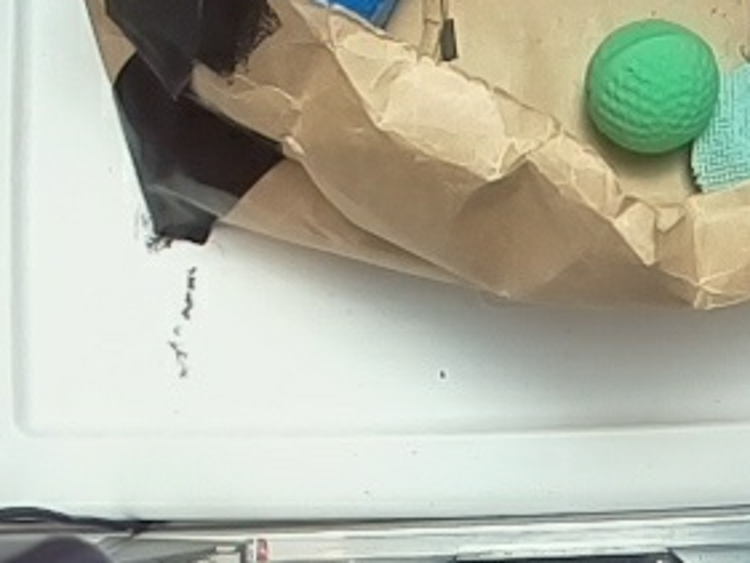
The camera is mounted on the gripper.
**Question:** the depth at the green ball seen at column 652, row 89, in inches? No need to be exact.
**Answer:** 11 in

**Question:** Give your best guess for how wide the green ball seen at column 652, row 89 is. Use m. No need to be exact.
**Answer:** 0.04 m

